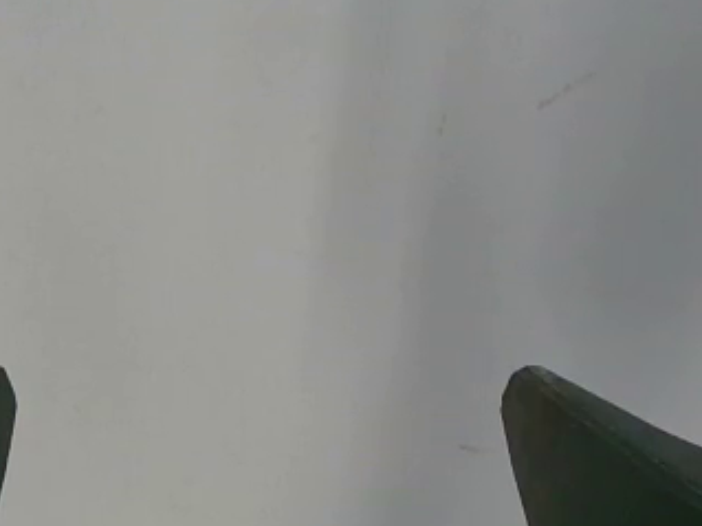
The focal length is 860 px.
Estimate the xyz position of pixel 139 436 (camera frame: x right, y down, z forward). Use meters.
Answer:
(-0.104, 0.085, 0.411)

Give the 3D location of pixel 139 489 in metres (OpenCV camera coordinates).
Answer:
(-0.104, 0.111, 0.411)

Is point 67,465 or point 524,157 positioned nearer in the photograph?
point 524,157

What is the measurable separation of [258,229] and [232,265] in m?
0.021

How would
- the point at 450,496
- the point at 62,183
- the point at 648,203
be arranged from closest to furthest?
1. the point at 648,203
2. the point at 450,496
3. the point at 62,183

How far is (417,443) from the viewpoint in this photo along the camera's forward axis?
0.353 metres

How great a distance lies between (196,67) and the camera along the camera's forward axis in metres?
0.396

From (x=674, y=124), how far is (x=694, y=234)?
0.039 m

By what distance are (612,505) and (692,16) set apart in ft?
0.815

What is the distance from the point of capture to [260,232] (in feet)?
1.253

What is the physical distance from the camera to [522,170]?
335mm

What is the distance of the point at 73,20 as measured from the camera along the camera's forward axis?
0.426 m

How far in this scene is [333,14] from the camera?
367 millimetres

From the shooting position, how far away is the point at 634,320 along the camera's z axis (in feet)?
1.046

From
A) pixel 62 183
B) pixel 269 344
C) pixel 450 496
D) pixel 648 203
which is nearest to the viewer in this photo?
pixel 648 203

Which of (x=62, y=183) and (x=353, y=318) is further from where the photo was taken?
(x=62, y=183)

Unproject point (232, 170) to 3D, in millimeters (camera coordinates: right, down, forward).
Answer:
(-55, -42, 388)

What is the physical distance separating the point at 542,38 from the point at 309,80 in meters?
0.098

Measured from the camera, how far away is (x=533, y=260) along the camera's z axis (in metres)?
0.334

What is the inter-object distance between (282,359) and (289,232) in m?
0.056

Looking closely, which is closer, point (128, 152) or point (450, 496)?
point (450, 496)

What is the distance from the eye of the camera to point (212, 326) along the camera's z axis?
0.393 m

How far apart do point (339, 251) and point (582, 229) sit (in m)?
0.098
